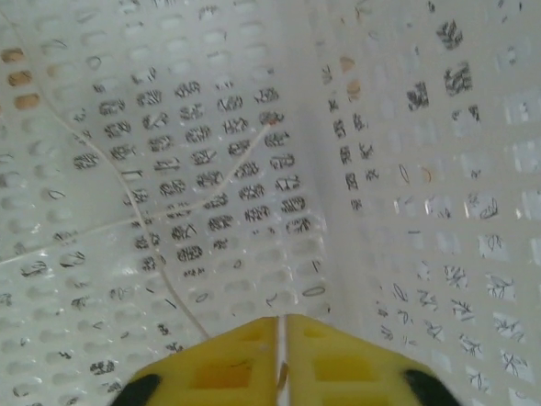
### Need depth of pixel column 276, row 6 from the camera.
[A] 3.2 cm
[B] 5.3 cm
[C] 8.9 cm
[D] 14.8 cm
D

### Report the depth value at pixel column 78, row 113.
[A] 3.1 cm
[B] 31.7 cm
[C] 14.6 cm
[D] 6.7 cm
C

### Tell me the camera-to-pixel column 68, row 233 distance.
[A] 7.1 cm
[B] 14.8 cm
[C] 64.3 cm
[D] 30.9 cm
B

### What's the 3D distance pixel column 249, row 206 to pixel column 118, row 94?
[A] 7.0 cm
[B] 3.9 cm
A

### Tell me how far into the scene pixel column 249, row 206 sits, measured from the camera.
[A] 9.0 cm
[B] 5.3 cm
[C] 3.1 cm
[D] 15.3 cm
D

